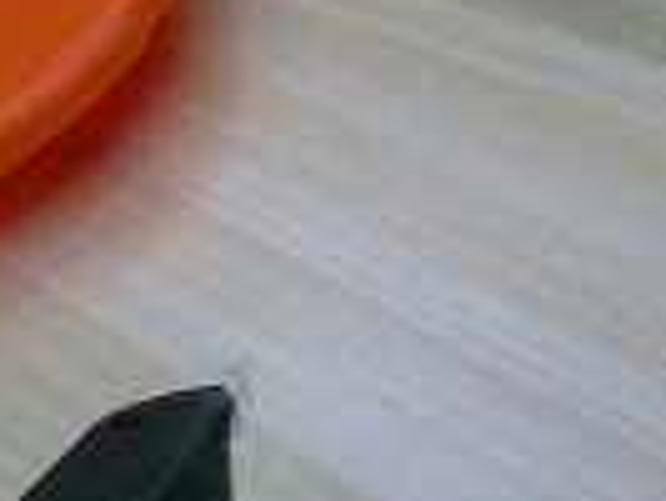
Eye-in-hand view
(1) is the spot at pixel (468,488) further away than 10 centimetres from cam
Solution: Yes.
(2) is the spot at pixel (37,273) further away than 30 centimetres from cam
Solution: No.
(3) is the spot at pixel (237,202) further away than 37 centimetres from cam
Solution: No.
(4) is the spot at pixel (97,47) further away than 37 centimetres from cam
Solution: No.
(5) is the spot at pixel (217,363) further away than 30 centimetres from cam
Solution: No.
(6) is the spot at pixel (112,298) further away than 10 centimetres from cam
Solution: Yes.
